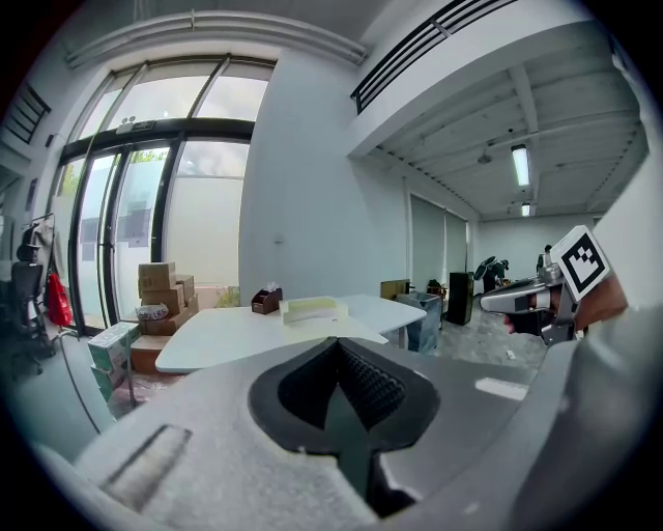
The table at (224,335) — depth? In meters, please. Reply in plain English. I'd say 0.50m.
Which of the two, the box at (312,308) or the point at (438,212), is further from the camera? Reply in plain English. That's the point at (438,212).
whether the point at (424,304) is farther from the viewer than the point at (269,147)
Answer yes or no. yes
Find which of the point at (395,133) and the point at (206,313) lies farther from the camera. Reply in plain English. The point at (395,133) is more distant.
